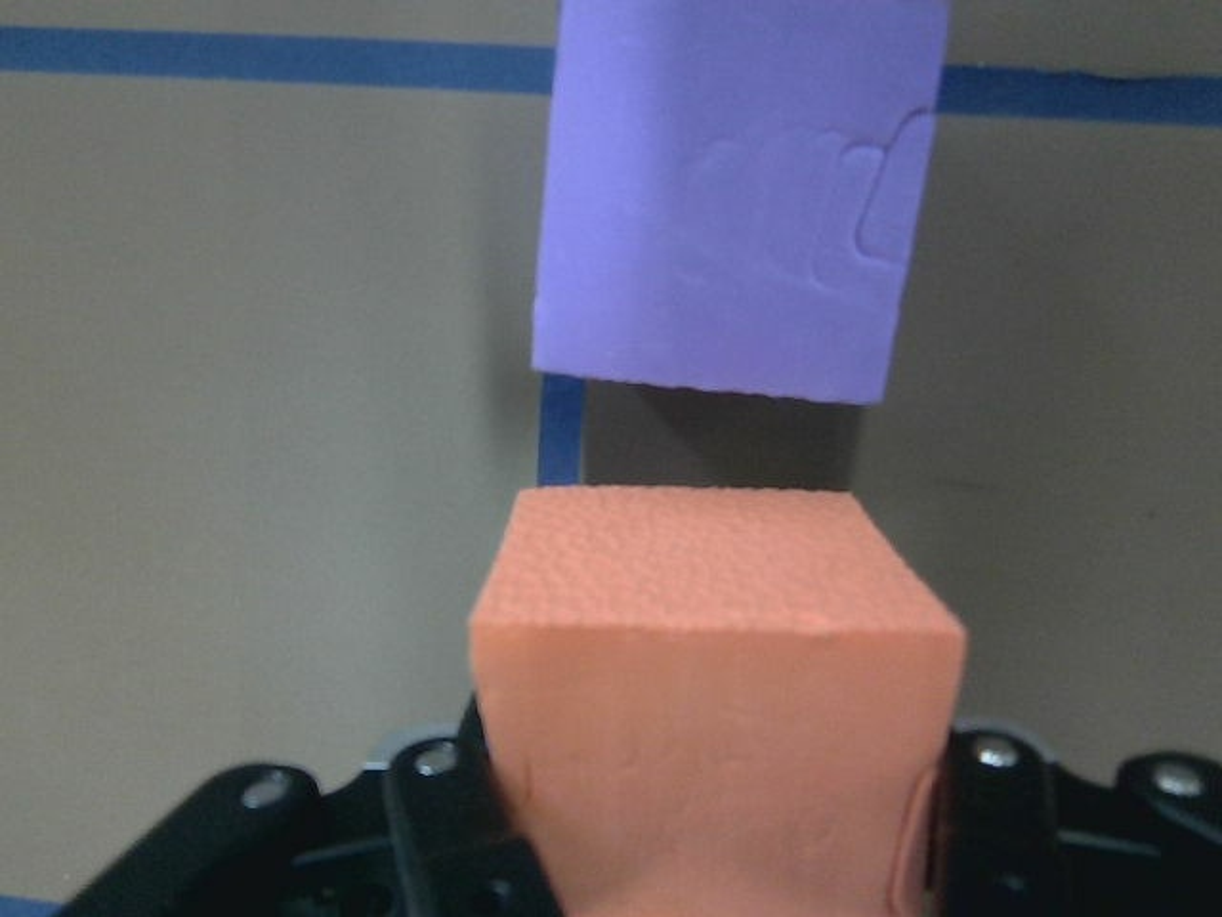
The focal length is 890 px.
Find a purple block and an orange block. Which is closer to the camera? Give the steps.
Purple block: pixel (734, 191), depth ≈ 13.3 cm
Orange block: pixel (716, 688), depth ≈ 10.3 cm
Compare the depths: 10.3 < 13.3
Closer to the camera: orange block
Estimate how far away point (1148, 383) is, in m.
0.194
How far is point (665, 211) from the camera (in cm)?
13.5
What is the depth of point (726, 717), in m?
0.104
